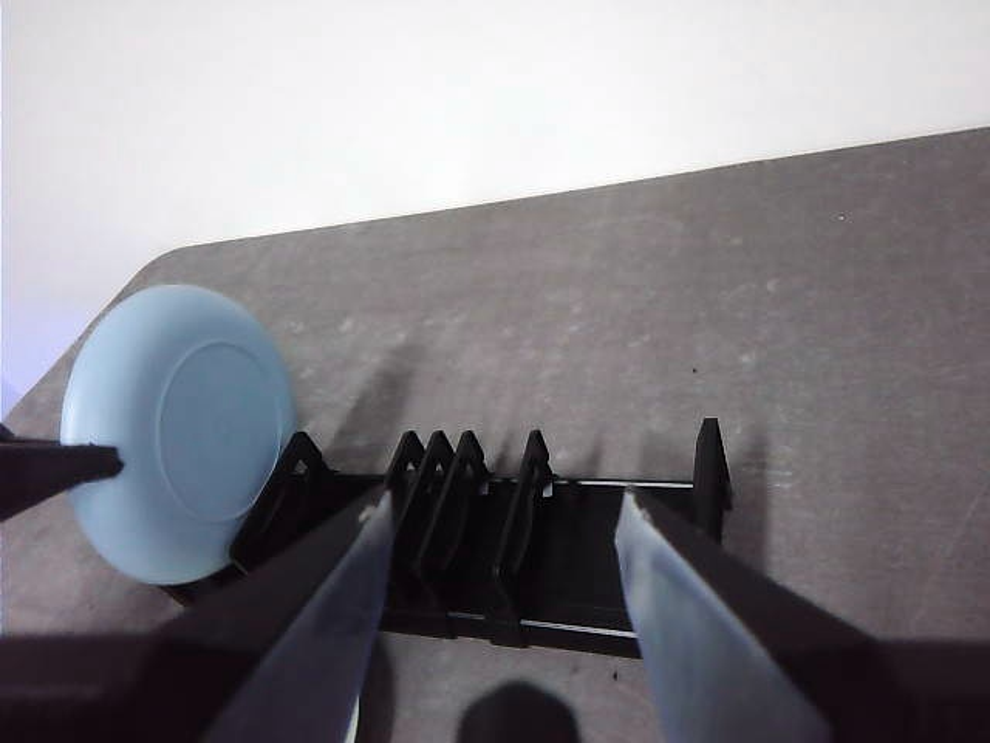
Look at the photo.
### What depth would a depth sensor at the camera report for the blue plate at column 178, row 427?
41 centimeters.

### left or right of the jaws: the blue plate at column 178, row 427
Left.

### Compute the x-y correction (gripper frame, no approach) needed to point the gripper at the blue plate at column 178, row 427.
Left: 19 centimeters, then down: 11 centimeters.

